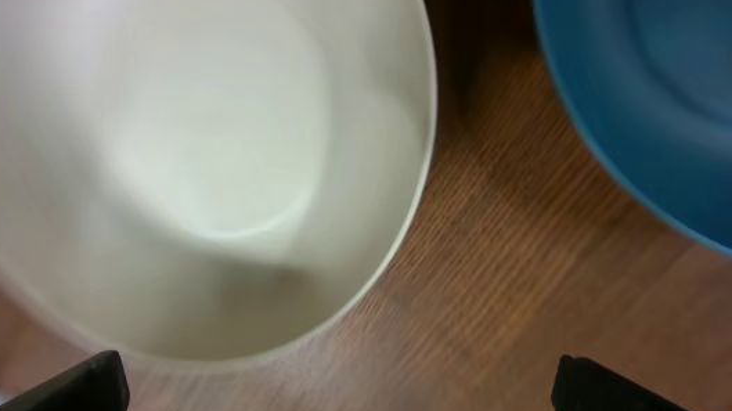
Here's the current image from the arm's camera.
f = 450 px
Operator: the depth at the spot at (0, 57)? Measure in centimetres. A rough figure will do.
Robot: 17 centimetres
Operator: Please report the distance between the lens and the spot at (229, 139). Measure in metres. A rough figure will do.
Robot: 0.20 metres
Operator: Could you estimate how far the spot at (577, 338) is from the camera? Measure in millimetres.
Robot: 195 millimetres
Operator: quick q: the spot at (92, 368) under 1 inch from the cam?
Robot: nope
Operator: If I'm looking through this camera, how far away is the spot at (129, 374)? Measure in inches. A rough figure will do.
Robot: 9 inches
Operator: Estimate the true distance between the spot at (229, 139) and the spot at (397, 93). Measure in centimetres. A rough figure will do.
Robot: 8 centimetres
